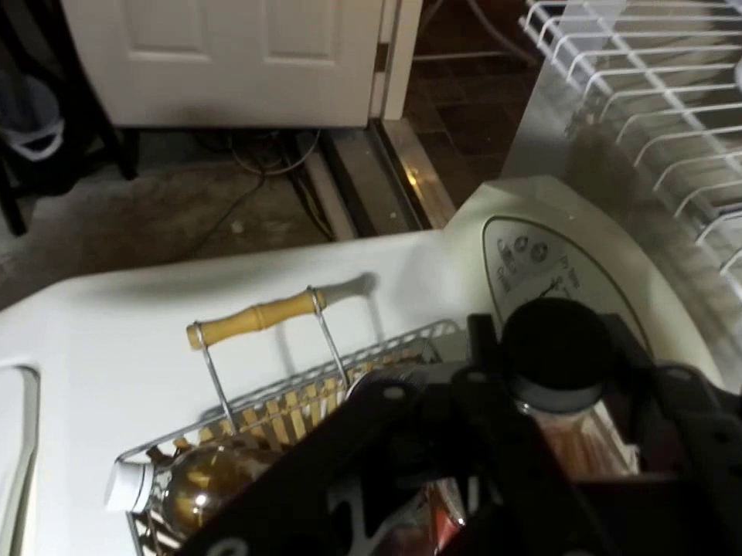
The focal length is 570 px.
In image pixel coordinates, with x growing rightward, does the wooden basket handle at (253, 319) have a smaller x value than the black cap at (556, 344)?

Yes

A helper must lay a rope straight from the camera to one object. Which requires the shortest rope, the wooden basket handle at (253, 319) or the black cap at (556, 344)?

The black cap

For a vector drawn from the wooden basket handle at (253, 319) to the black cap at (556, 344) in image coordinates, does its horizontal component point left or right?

Right

